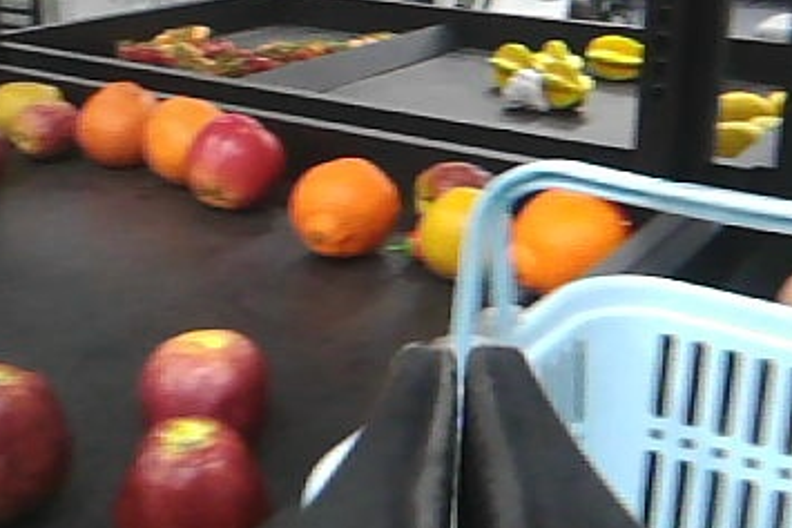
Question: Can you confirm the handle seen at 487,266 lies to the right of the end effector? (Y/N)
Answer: Y

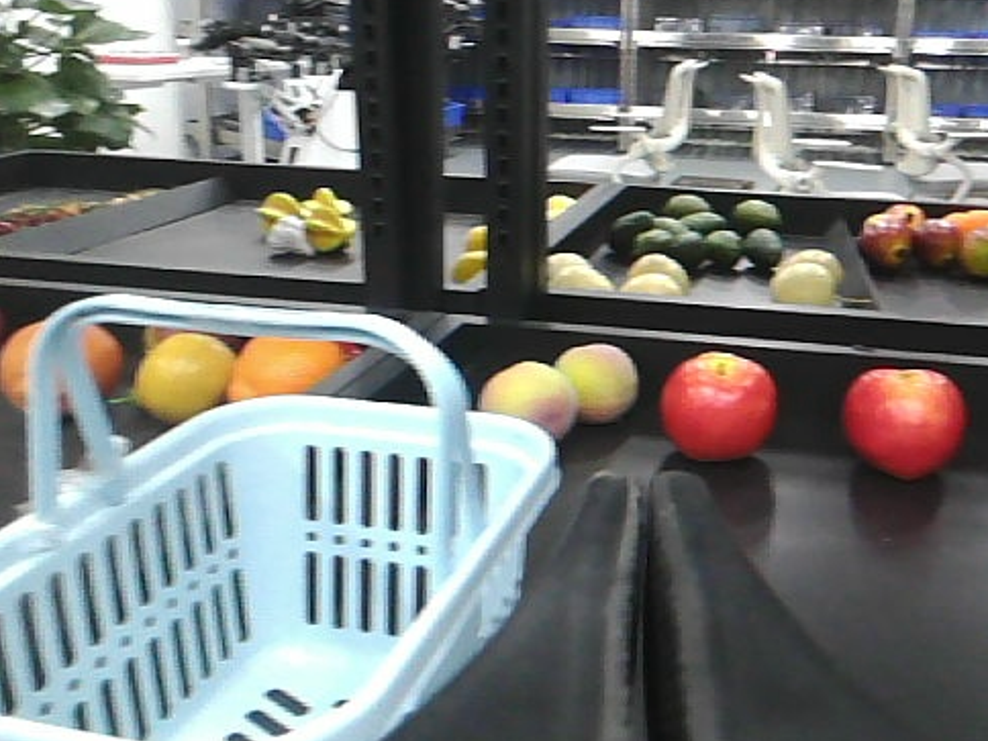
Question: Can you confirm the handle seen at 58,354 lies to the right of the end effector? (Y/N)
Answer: N

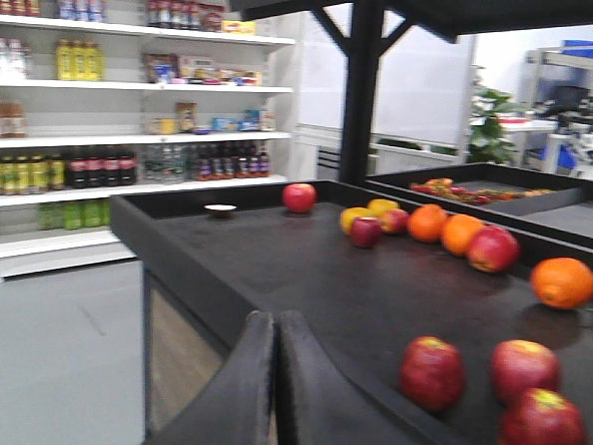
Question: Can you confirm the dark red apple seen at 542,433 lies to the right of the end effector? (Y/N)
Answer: Y

